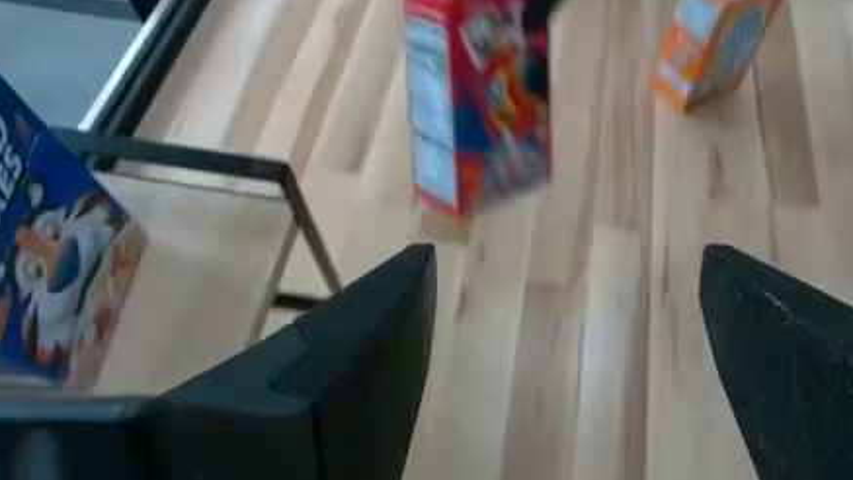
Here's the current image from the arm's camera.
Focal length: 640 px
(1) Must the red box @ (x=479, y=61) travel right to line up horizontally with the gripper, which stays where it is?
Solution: Yes.
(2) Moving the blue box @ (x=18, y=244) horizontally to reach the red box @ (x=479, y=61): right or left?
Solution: Right.
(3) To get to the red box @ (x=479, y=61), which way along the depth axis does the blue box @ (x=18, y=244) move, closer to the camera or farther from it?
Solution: Farther.
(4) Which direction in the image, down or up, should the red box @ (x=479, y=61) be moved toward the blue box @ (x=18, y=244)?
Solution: Down.
